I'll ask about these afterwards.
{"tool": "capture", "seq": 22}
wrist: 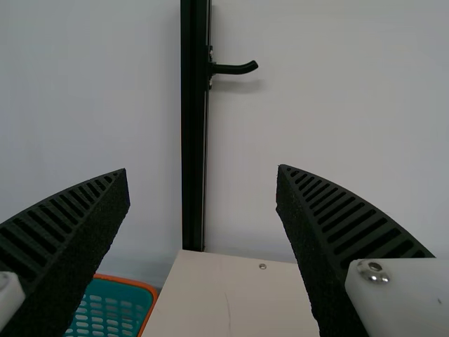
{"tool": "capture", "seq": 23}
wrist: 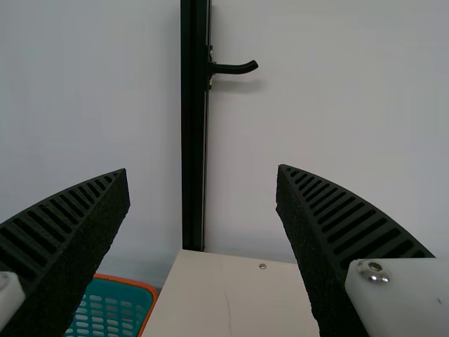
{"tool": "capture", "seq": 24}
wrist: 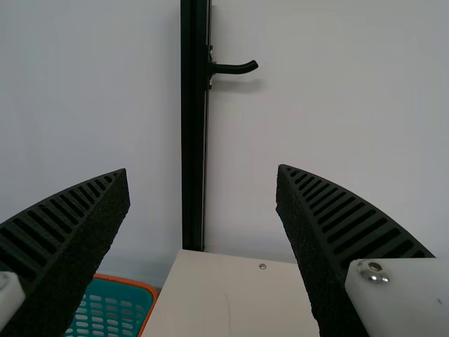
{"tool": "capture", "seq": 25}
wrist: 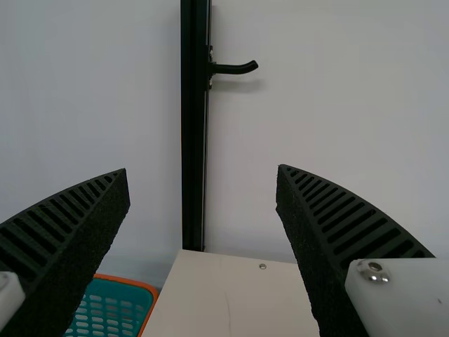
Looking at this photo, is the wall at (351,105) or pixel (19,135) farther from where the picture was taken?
pixel (19,135)
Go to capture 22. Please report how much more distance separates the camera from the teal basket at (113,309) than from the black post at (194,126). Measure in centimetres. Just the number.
7.9
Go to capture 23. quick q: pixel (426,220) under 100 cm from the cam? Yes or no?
yes
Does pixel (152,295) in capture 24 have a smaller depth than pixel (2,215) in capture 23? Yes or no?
yes
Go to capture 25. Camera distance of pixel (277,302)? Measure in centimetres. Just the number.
45.8
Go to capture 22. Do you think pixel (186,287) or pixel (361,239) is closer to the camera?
pixel (361,239)
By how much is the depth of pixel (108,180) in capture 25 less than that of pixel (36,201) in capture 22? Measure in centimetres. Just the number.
50.8
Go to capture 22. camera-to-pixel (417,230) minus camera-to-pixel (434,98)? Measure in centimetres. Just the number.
8.9
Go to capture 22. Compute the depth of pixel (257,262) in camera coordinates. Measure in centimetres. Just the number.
54.4
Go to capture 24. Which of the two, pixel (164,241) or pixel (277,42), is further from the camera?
pixel (164,241)
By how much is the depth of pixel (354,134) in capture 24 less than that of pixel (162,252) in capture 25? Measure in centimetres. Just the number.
14.0
